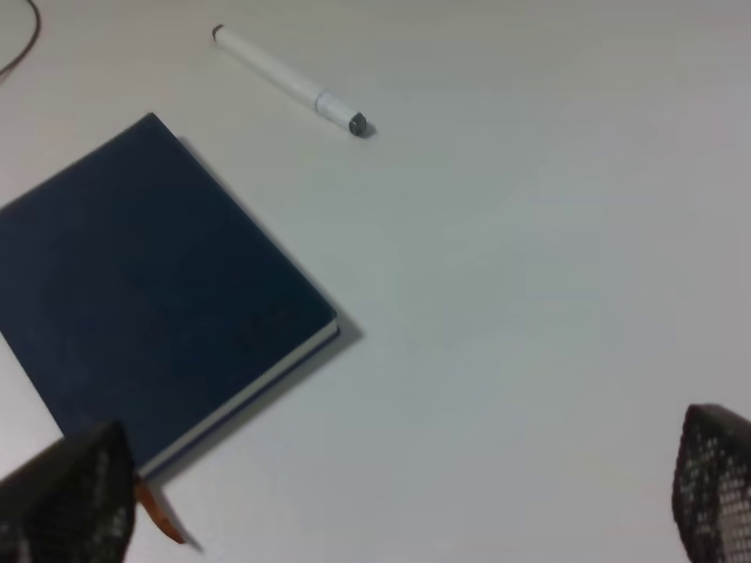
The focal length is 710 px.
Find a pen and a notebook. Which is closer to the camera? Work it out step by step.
Pen: pixel (288, 82), depth ≈ 54.7 cm
Notebook: pixel (142, 283), depth ≈ 44.0 cm
Depths: 44.0 < 54.7
Answer: notebook
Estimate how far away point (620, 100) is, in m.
0.524
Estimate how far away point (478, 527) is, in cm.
37.6
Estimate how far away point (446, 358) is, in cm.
42.6
